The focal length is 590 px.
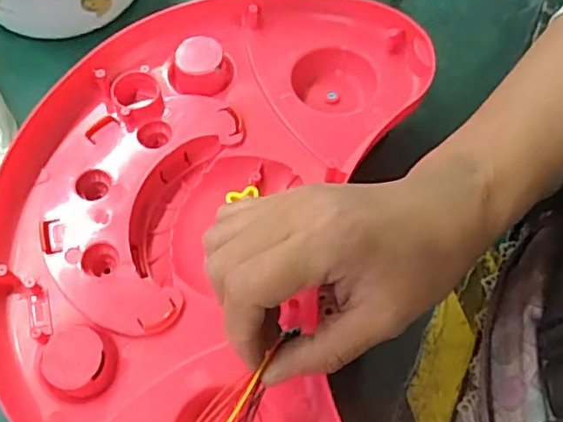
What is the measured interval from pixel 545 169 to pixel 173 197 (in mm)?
213

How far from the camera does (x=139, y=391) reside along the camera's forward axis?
0.30 meters

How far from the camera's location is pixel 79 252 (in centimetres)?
33.4

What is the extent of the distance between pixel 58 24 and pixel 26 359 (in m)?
0.26

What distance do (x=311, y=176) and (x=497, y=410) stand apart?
0.17m

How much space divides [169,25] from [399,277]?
0.813ft

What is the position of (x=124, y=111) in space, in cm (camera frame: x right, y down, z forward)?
(-10.1, -6.4, 37.4)

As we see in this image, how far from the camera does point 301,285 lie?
0.24m

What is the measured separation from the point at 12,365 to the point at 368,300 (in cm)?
19.0

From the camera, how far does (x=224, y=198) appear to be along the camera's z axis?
14.62 inches

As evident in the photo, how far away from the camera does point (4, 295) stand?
12.39 inches

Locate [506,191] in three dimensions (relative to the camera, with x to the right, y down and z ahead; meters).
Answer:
(0.101, -0.008, 0.284)

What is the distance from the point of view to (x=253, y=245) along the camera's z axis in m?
0.25

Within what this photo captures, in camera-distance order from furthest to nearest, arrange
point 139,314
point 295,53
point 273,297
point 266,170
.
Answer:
point 295,53
point 266,170
point 139,314
point 273,297

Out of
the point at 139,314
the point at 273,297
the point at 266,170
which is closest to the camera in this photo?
the point at 273,297

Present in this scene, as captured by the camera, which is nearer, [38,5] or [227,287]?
[227,287]

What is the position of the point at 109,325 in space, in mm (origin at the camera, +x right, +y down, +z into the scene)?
(-94, 63, 313)

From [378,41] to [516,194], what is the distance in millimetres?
171

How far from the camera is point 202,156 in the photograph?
0.39 meters

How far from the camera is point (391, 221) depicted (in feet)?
0.82

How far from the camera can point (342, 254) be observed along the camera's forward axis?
0.24 metres

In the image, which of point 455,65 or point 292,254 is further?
point 455,65

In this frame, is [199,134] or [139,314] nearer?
[139,314]
